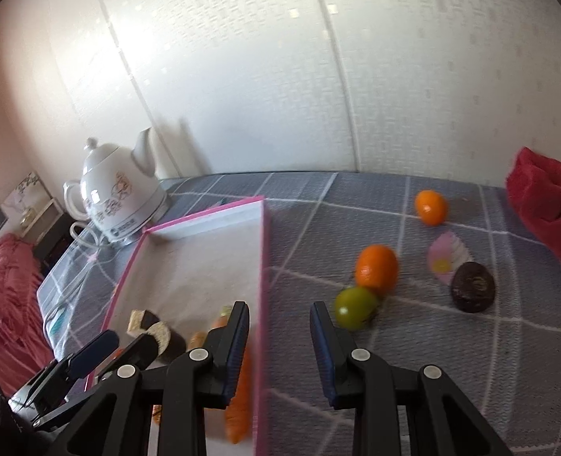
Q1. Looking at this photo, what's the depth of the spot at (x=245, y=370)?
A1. Approximately 15.3 cm

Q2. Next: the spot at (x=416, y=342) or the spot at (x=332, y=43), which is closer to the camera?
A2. The spot at (x=416, y=342)

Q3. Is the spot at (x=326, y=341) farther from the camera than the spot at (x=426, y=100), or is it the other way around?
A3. The spot at (x=426, y=100)

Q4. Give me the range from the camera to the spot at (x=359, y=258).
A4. Approximately 18.3 cm

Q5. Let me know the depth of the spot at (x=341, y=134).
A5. Approximately 30.7 cm

